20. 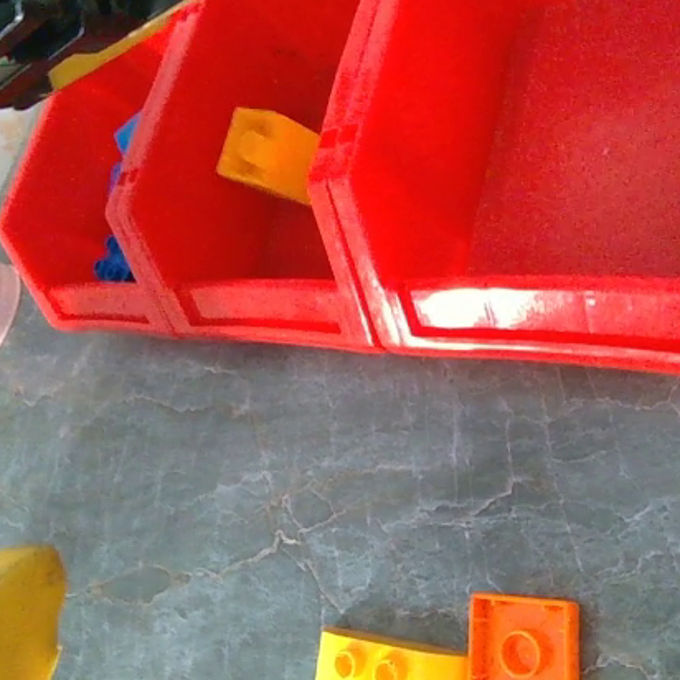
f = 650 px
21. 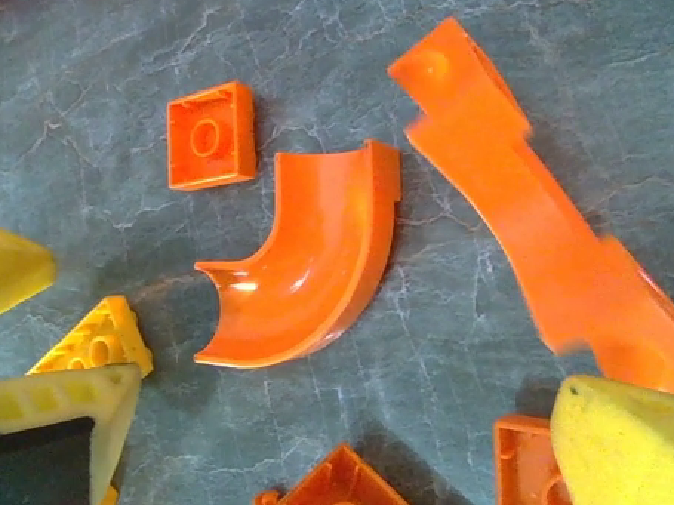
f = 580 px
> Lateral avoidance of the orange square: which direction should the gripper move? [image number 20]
left
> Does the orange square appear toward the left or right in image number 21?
left
